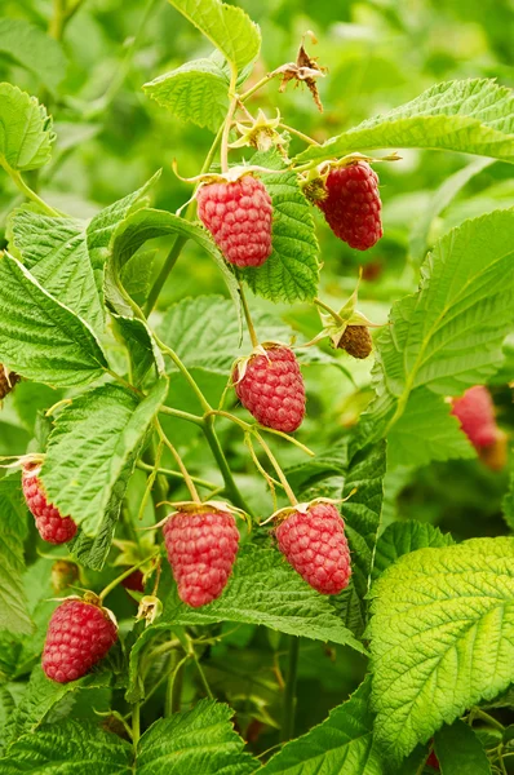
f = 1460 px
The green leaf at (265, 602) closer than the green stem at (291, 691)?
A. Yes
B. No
A
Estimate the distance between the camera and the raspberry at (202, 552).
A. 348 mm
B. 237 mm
A
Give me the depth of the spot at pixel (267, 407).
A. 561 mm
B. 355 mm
B
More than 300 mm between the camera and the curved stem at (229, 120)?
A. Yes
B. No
A
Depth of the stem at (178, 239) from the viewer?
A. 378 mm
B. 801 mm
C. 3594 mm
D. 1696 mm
A
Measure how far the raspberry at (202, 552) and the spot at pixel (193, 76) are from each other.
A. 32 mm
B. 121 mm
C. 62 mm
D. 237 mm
B
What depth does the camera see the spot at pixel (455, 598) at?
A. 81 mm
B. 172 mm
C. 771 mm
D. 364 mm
D
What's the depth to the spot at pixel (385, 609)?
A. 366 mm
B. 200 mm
A
